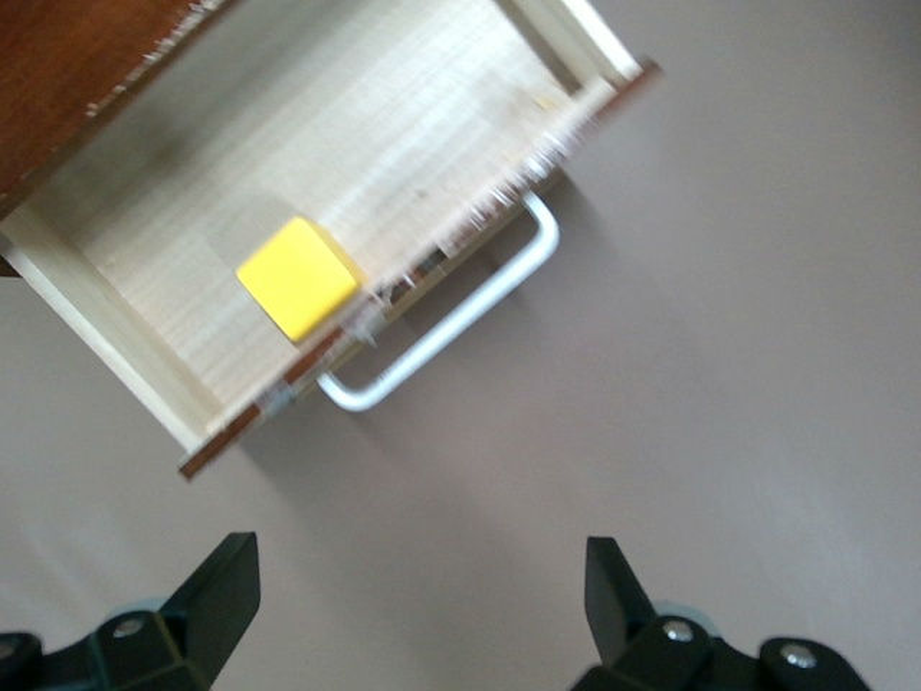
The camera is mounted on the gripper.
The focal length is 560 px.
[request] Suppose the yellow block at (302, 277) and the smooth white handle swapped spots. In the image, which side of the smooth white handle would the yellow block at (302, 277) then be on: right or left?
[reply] right
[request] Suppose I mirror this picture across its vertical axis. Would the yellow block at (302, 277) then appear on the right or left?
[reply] right
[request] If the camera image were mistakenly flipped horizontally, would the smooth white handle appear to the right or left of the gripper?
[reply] left
